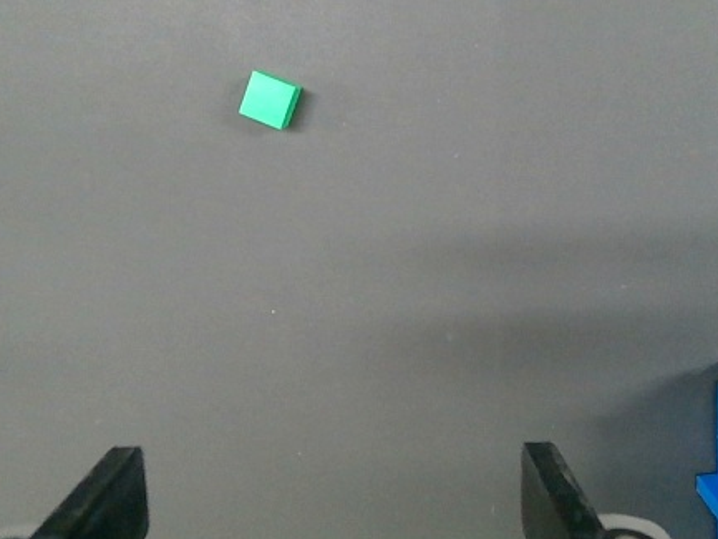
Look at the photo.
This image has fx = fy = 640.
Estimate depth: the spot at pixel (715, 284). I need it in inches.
21.4 inches
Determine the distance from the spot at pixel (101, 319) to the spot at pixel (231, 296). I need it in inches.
4.9 inches
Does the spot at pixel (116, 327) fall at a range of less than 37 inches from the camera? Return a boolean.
True
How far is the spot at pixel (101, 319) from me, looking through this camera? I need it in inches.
23.3 inches
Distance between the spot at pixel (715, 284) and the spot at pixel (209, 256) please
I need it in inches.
17.3 inches
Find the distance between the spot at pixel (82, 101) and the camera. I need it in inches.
21.2 inches
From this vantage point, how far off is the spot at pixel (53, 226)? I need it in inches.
22.5 inches
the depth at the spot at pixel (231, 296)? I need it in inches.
22.7 inches
